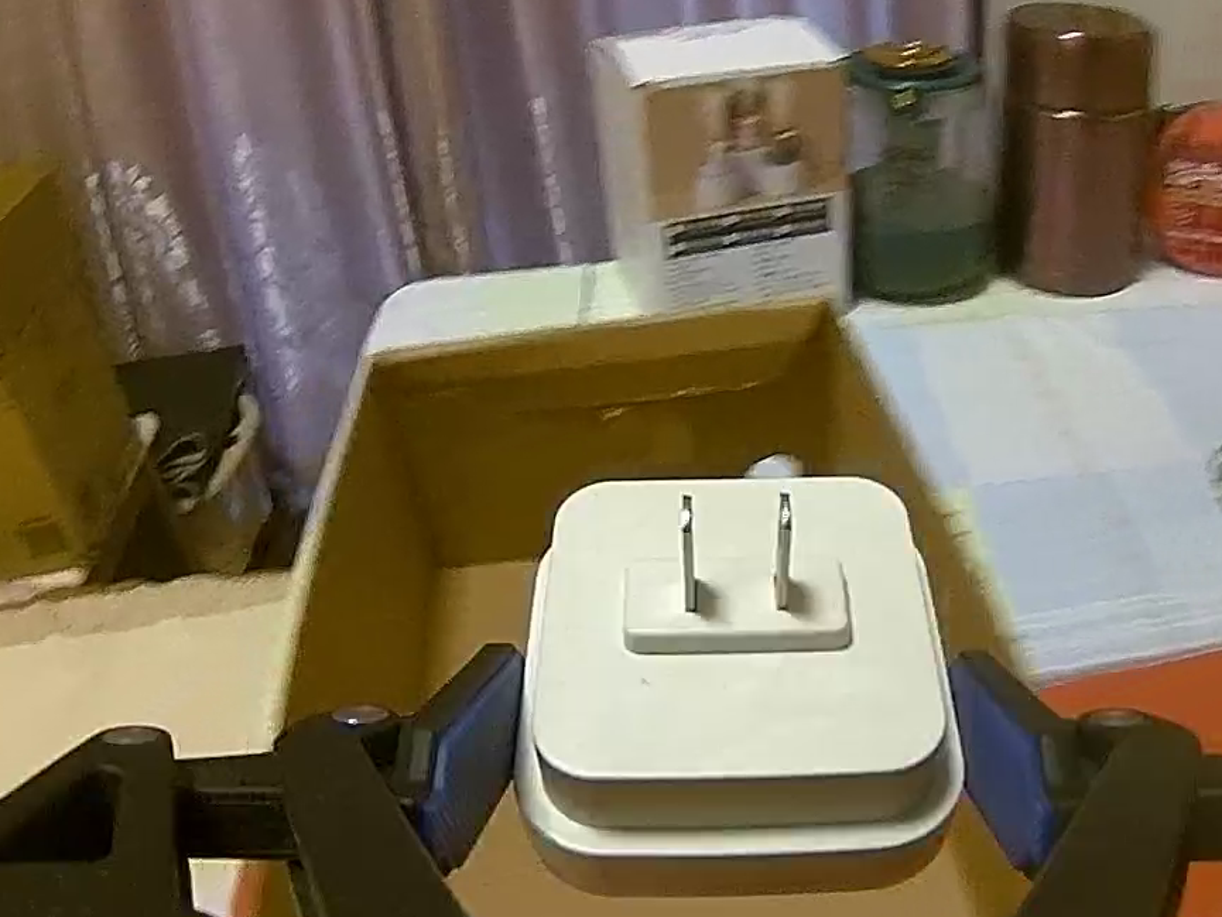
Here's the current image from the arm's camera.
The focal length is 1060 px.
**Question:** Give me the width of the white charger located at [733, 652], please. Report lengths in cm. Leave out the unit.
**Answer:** 5.4

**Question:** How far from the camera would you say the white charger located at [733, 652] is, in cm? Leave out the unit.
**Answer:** 13.3

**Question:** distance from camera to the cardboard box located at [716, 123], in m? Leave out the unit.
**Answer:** 0.618

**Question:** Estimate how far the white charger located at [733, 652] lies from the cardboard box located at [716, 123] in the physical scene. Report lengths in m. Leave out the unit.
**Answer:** 0.527

